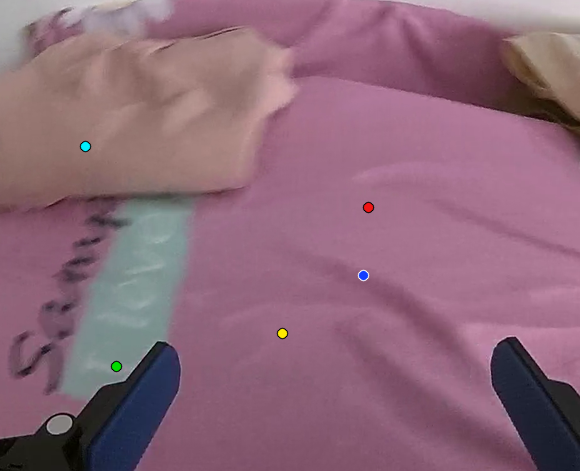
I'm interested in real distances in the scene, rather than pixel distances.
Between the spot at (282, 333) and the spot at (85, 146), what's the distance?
That's roughly 6.5 inches.

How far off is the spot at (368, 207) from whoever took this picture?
I'd estimate 9.1 inches.

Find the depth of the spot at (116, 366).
The spot at (116, 366) sits about 6.3 inches away.

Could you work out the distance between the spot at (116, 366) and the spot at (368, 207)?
approx 6.6 inches

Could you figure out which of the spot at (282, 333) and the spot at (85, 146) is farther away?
Looks like the spot at (85, 146).

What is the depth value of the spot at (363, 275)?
Maybe 7.7 inches.

